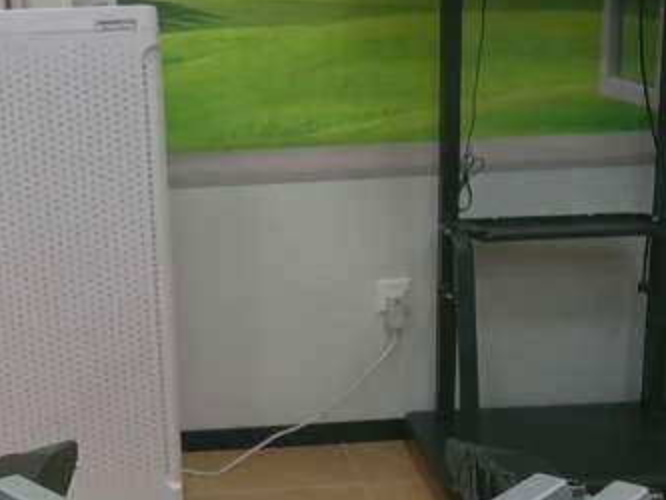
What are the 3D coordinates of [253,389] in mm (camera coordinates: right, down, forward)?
(-208, 359, 2015)

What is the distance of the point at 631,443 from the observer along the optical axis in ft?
6.298

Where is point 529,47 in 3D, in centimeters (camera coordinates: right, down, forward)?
(46.2, -48.6, 198.5)

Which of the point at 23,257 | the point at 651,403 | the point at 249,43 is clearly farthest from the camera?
the point at 651,403

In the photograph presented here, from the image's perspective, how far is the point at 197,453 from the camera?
1997 mm

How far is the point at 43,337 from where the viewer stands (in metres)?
1.422

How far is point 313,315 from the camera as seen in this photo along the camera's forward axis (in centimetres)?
200.9

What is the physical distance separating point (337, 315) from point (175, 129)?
61.8 centimetres

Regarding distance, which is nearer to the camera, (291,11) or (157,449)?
(157,449)

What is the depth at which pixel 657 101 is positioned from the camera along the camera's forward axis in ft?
6.747

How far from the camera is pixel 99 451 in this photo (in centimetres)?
148.3

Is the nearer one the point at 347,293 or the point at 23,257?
the point at 23,257

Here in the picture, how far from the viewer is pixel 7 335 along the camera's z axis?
1409 millimetres

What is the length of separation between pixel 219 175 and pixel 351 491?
80.8 cm

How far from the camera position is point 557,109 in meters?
2.025

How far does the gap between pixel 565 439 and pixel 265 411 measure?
0.725 m

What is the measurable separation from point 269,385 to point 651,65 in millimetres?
1225

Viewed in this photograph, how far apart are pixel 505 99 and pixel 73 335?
1.185 m

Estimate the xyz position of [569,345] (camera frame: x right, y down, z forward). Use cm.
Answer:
(60.7, 25.0, 214.8)

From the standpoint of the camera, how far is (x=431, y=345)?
6.821ft

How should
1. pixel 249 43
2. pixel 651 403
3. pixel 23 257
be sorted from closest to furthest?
pixel 23 257
pixel 249 43
pixel 651 403

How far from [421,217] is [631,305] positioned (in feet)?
2.004
